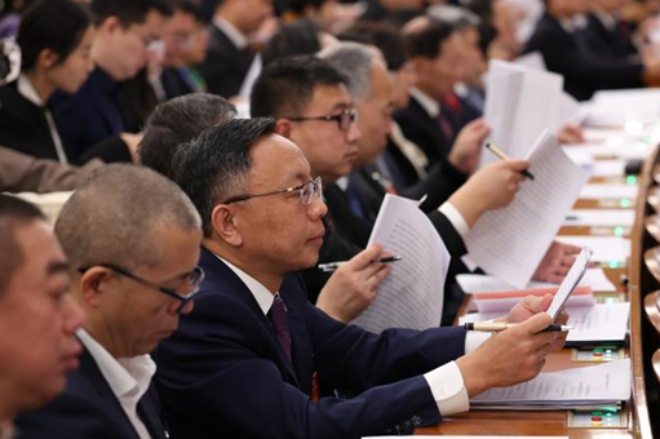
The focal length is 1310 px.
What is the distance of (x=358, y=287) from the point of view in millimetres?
3000

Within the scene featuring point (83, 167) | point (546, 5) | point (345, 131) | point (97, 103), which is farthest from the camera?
point (546, 5)

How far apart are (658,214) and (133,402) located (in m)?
2.50

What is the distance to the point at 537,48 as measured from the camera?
9.01 m

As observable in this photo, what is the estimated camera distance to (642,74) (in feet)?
29.3

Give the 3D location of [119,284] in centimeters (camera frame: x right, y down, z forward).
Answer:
(-32, 10, 201)

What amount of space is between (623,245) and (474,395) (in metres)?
1.59

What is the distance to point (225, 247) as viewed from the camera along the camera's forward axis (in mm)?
2602

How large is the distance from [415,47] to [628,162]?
3.86ft

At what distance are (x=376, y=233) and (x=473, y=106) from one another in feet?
12.8

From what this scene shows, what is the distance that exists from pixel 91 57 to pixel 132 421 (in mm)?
3198

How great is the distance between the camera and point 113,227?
2013mm

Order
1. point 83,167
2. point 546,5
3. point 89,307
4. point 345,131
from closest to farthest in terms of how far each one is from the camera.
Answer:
point 89,307 → point 345,131 → point 83,167 → point 546,5

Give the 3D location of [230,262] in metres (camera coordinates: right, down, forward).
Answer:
(-0.20, 0.09, 2.60)

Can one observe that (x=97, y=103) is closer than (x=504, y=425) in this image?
No

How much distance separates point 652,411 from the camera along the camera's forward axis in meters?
3.90

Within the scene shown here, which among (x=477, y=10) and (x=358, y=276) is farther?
(x=477, y=10)

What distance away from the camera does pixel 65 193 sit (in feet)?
12.4

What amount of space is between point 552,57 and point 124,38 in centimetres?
416

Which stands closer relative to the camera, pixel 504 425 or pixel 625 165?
pixel 504 425

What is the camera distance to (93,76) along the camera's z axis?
17.5 ft

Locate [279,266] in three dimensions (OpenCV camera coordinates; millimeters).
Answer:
(-100, 94, 2610)

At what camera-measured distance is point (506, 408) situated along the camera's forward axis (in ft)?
8.31
